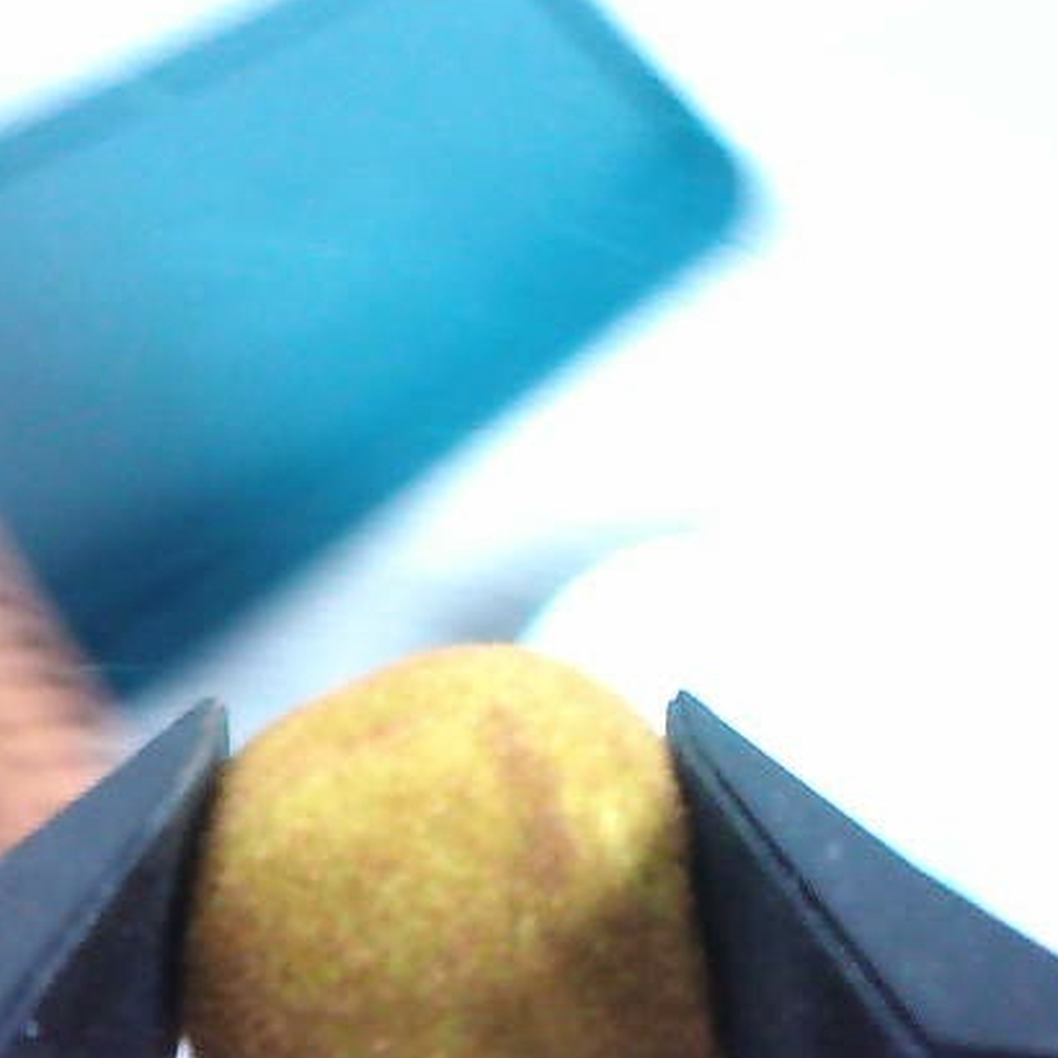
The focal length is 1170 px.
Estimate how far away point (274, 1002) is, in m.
0.092
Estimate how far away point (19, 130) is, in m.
0.341
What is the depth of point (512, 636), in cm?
31.6
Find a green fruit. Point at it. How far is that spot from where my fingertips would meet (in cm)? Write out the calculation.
Where the fingertips would meet: at (459, 729), depth ≈ 12.3 cm
Green fruit: at (445, 865), depth ≈ 9.2 cm
Forward = object depth − fingertip depth = 9.2 − 12.3 = -3.1 cm
Right of the fingertips ≈ -0.1 cm
Down from the fingertips ≈ 0.3 cm
Total distance = √(forward² + right² + down²) = √((-3.1)² + (-0.1)² + 0.3²) = 3.1 cm
